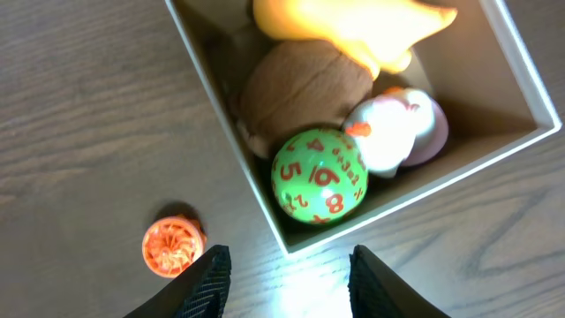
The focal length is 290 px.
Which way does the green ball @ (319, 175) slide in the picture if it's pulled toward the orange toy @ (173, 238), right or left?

Left.

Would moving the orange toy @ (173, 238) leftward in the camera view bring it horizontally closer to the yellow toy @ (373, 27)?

No.

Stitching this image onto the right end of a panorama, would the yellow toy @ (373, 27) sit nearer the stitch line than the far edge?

No.

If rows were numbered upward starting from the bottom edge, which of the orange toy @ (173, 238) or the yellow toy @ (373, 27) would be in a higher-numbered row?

The yellow toy.

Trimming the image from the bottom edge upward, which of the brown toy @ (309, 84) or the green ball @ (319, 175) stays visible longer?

The brown toy.

